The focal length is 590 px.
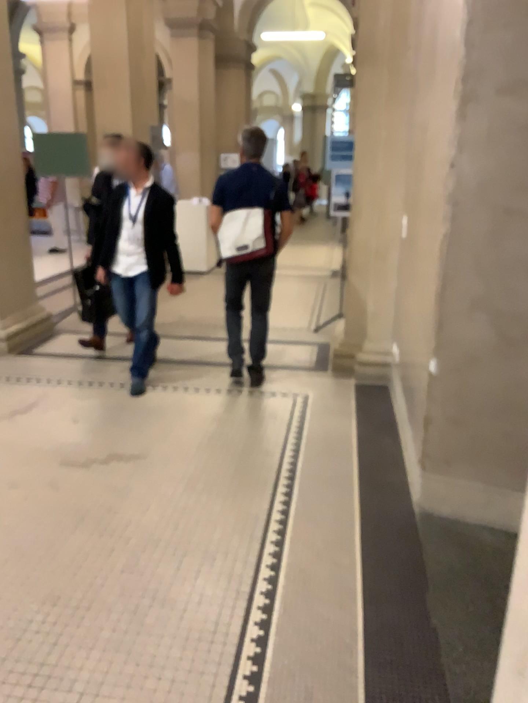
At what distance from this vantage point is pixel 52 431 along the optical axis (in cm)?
360

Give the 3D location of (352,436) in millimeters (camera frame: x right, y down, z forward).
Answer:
(523, 526, 3572)

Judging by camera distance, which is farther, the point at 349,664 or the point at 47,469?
the point at 47,469

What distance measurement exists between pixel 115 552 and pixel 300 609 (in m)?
0.82

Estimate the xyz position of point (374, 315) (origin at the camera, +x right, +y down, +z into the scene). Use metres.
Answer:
(0.83, -0.26, 4.50)

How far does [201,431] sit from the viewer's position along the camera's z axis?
361 cm

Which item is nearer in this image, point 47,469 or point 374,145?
point 47,469

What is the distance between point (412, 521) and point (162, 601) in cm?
118

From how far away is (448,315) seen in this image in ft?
8.26

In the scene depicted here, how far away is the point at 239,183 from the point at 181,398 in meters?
1.50

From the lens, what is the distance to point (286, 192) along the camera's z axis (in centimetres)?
409

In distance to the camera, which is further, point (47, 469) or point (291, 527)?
point (47, 469)

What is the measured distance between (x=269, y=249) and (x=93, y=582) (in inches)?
99.2

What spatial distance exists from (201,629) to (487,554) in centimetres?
121

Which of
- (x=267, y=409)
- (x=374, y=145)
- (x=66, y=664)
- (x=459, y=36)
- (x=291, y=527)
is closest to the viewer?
(x=66, y=664)

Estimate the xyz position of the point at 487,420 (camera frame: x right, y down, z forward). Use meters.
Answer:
(0.96, 0.31, 2.57)

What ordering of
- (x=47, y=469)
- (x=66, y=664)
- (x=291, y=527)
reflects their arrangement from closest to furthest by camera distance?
(x=66, y=664) < (x=291, y=527) < (x=47, y=469)

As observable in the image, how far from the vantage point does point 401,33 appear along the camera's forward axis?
371 centimetres

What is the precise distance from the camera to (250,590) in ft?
7.41

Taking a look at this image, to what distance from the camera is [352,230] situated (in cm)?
457

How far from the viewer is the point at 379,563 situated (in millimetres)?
2418

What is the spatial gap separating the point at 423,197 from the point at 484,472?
1.76 m

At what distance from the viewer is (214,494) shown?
9.60 ft
